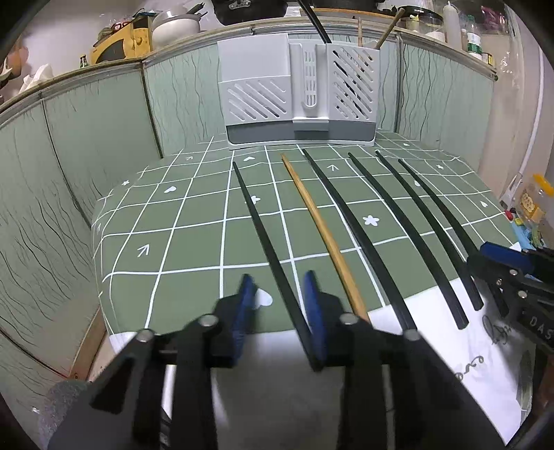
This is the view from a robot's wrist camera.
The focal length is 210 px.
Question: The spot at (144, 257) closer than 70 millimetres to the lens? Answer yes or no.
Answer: No.

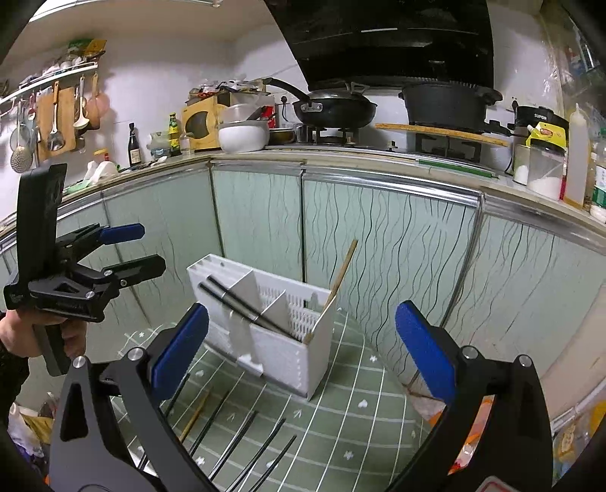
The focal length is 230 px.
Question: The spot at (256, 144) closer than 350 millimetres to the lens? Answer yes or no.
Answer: No.

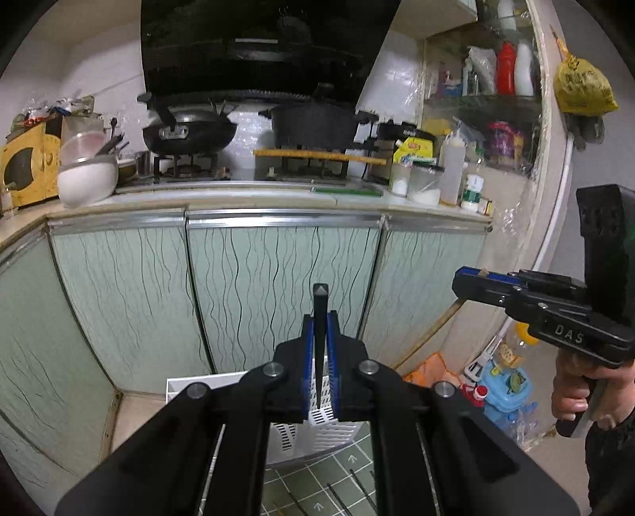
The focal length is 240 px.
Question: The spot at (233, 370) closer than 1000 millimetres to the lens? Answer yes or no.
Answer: Yes.

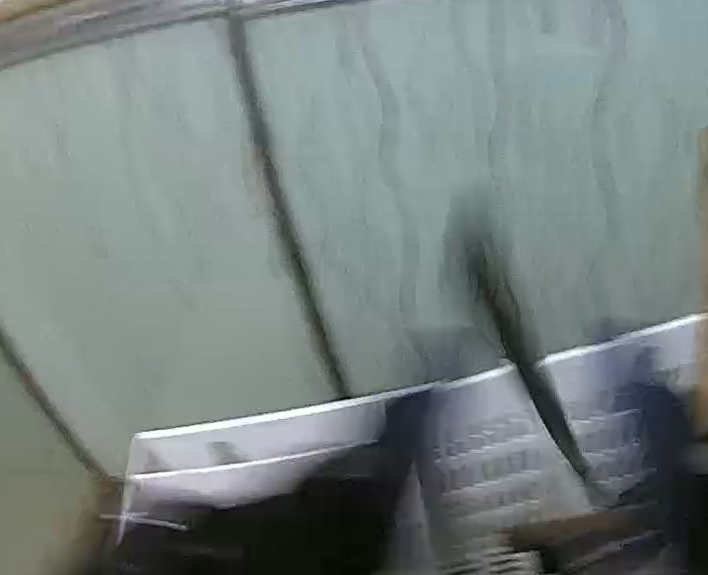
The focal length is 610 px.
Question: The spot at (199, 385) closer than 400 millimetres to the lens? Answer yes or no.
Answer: No.

